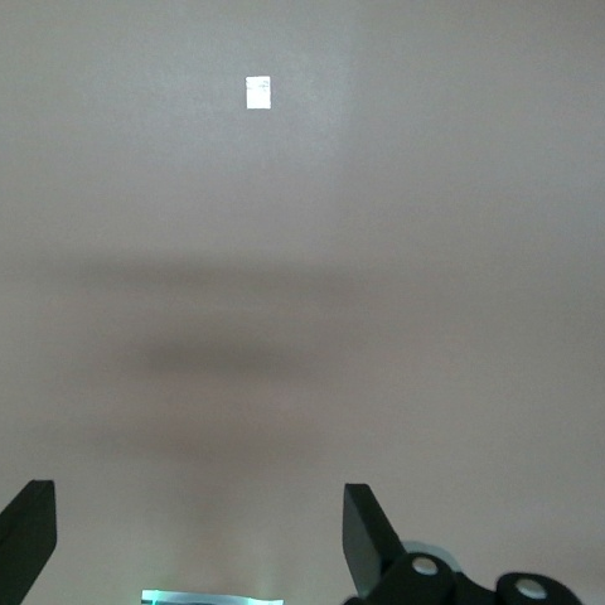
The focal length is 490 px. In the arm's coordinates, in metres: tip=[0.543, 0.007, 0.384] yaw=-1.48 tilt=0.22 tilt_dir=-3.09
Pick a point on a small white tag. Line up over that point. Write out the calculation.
Small white tag: pixel (260, 92)
Where the gripper would land: (224, 257)
Offset right in the image: about 0.038 m
Offset up in the image: about 0.168 m
Image right, in the arm's axes = (cos(yaw), sin(yaw)) = (cos(-1.48), sin(-1.48)) = (0.091, -0.996)
Image up, in the arm's axes = (-sin(yaw), cos(yaw)) = (0.996, 0.091)
Move = offset right * image right + offset up * image up = 0.038 * (0.091, -0.996) + 0.168 * (0.996, 0.091) = (0.171, -0.023) m
Goal = tip + move = (0.543, 0.007) + (0.171, -0.023) = (0.714, -0.016) m
Length of the move = sqrt(0.171^2 + (-0.023)^2) = 0.173 m
Lined up before moving (within 0.02 m)? 0.173 >= 0.02, so no
